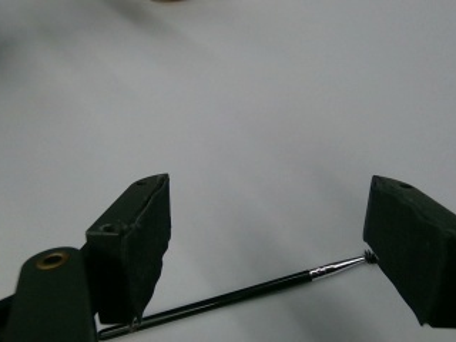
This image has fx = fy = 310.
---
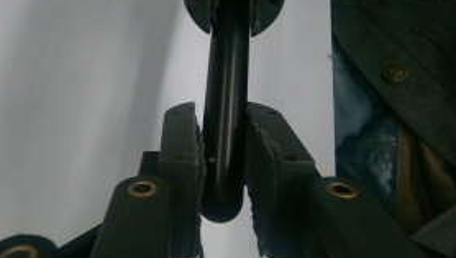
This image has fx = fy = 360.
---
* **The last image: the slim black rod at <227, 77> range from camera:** 9.2 centimetres
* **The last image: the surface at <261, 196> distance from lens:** 8.4 centimetres
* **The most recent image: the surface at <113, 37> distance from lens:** 18.6 centimetres
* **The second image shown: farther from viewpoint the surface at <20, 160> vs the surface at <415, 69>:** the surface at <415, 69>
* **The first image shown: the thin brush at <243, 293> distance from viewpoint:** 16.0 centimetres
